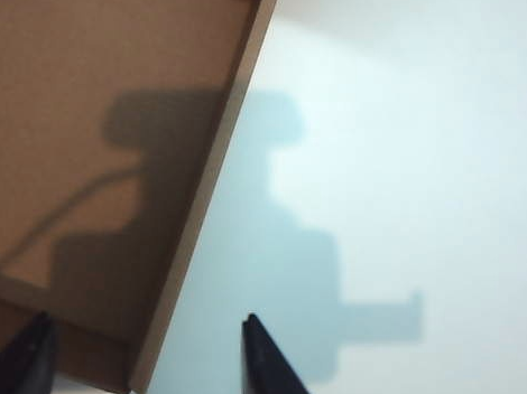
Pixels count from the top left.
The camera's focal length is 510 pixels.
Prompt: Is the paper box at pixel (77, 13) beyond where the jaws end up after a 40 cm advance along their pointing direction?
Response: No.

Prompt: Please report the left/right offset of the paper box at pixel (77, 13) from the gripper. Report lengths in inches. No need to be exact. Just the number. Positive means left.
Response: 2

